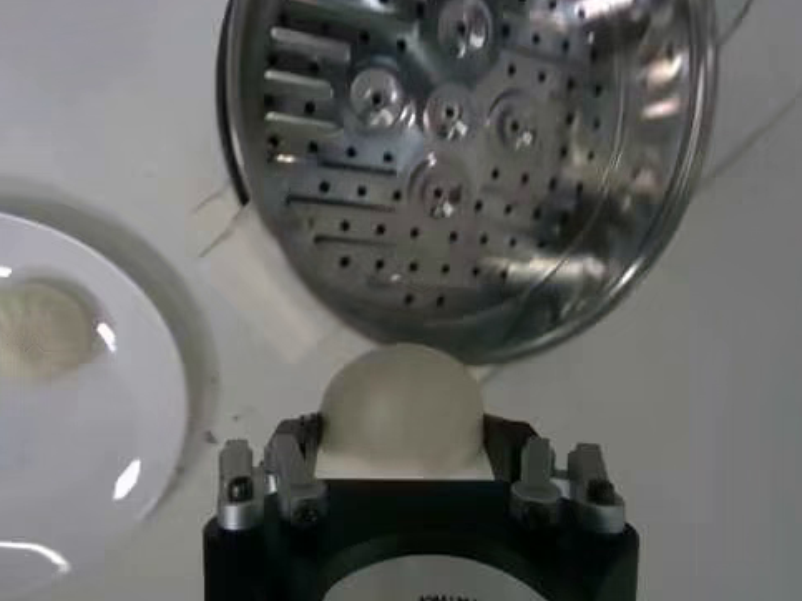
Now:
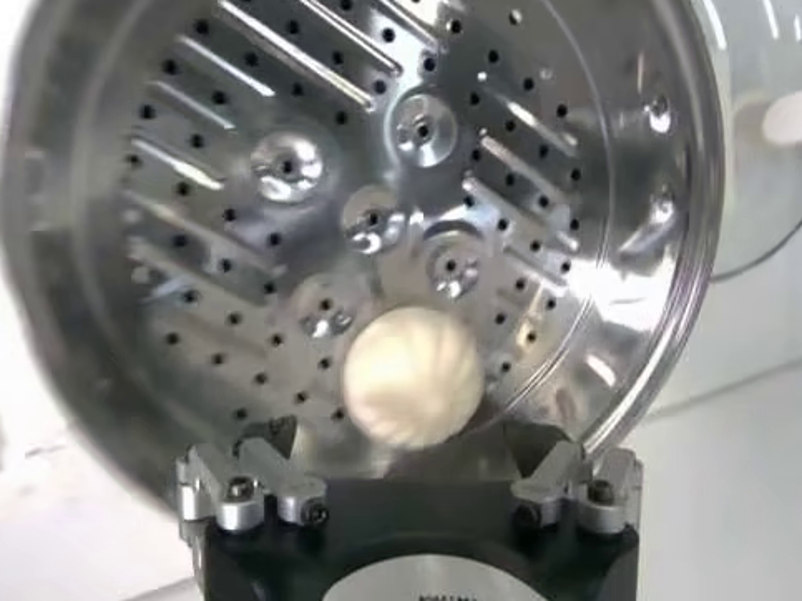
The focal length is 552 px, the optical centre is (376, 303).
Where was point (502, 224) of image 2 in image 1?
[541, 76]
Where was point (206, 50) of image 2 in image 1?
[294, 33]
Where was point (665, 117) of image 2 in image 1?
out of view
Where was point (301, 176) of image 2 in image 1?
[388, 103]
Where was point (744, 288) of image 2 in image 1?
[731, 54]
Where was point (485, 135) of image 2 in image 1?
[504, 11]
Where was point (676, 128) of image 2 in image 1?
out of view
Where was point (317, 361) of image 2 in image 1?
[448, 235]
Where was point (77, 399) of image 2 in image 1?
[335, 306]
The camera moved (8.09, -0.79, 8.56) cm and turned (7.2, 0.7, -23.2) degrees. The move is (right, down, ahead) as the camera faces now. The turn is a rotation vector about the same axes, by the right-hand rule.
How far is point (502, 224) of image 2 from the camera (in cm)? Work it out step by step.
Same point in image 1: (541, 76)
Lens distortion: small
With the camera's turn undone = (541, 76) rotated by (-7.2, -0.7, 23.2) degrees = (588, 230)
Parallax in x = 588 − 502 = 86 px
Pixels from centre = 588 − 376 = 212 px
Depth = (focal length × move right − pixels from centre × move ahead) ÷ parallax = (552 × 8.09 − 212 × 8.56) ÷ 86 = (4465.68 − 1814.72) ÷ 86 = 2650.96 ÷ 86 = 30.8 cm
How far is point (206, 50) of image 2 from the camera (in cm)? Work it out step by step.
Same point in image 1: (294, 33)
Lens distortion: small
With the camera's turn undone = (294, 33) rotated by (-7.2, -0.7, 23.2) degrees = (386, 102)
Parallax in x = 386 − 206 = 180 px
Pixels from centre = 386 − 376 = 10 px
Depth = (focal length × move right − pixels from centre × move ahead) ÷ parallax = (552 × 8.09 − 10 × 8.56) ÷ 180 = (4465.68 − 85.6) ÷ 180 = 4380.08 ÷ 180 = 24.3 cm
